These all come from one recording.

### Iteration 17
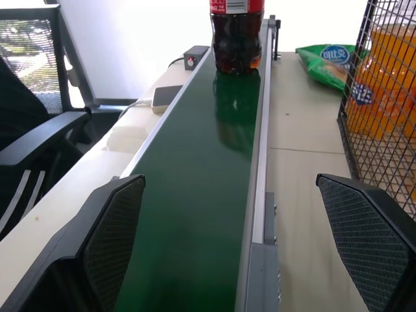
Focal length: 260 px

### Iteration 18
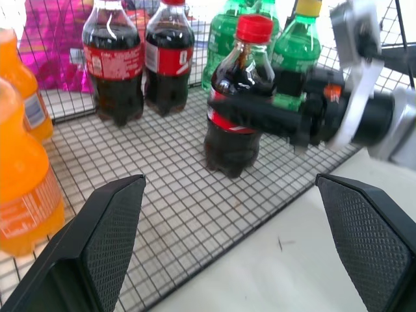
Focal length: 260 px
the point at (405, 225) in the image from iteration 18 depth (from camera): 0.064 meters.
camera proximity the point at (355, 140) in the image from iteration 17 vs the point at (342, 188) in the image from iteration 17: The point at (342, 188) in the image from iteration 17.
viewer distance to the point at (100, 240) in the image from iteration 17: 0.064 meters.
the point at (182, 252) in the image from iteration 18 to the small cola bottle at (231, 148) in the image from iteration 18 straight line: 0.109 meters.
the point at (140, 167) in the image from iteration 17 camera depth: 0.174 meters.
